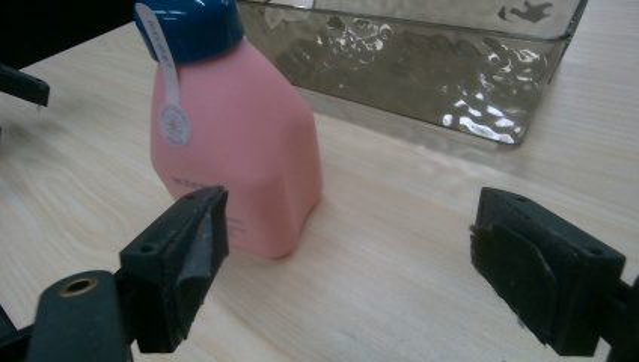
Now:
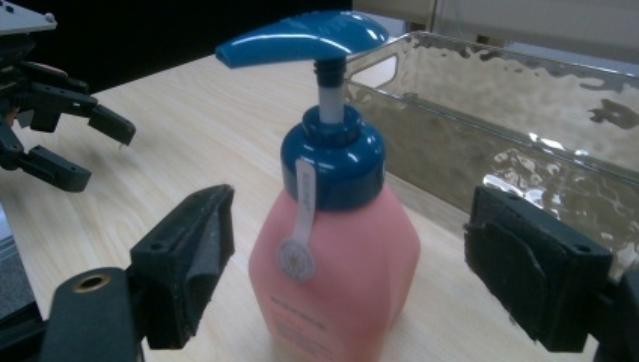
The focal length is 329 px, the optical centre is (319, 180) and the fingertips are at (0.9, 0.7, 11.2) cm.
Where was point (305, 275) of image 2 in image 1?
[185, 135]
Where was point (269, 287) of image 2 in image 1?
[167, 167]
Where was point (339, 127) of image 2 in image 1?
out of view
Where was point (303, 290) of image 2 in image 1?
[189, 152]
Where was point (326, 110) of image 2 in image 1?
out of view
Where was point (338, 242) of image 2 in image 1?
[206, 95]
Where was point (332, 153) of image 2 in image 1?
[179, 1]
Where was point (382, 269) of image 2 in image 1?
[257, 121]
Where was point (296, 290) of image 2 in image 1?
[184, 156]
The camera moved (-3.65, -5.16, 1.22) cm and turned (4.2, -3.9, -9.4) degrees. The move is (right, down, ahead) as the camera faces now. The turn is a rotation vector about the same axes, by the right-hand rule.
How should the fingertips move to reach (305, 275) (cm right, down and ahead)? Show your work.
In image 1: (185, 135)
Lens distortion: small
Without the rotation = (185, 135) rotated by (-4.2, 3.9, 9.4) degrees = (218, 141)
Disparity in y = 141 - 275 = -134 px
Pixels from centre = 141 - 180 = -39 px
Depth = (focal length * move down - pixels from centre * move ahead) / disparity = (329 * (-5.16) - (-39) * 1.22) / (-134) = (-1697.64 - (-47.58)) / (-134) = -1650.06 / (-134) = 12.3 cm
Right of the camera = (x - centre x) * depth / focal length = (305 - 319) * 12.3 / 329 = -0.5 cm
Down from the camera = (y - centre y) * depth / focal length = (275 - 180) * 12.3 / 329 = 3.6 cm
Offset = (right, down, depth) - fingertips = (-0.5, 3.6, 12.3) - (0.9, 0.7, 11.2) = (-1.4, 2.9, 1.1) cm
Between the fingers? no
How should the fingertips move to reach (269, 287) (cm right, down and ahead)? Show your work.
In image 1: (167, 167)
Lens distortion: small
Without the rotation = (167, 167) rotated by (-4.2, 3.9, 9.4) degrees = (196, 169)
Disparity in y = 169 - 287 = -118 px
Pixels from centre = 169 - 180 = -11 px
Depth = (focal length * move down - pixels from centre * move ahead) / disparity = (329 * (-5.16) - (-11) * 1.22) / (-118) = (-1697.64 - (-13.42)) / (-118) = -1684.22 / (-118) = 14.3 cm
Right of the camera = (x - centre x) * depth / focal length = (269 - 319) * 14.3 / 329 = -2.2 cm
Down from the camera = (y - centre y) * depth / focal length = (287 - 180) * 14.3 / 329 = 4.7 cm
Offset = (right, down, depth) - fingertips = (-2.2, 4.7, 14.3) - (0.9, 0.7, 11.2) = (-3.1, 4.0, 3.1) cm
Between the fingers? no
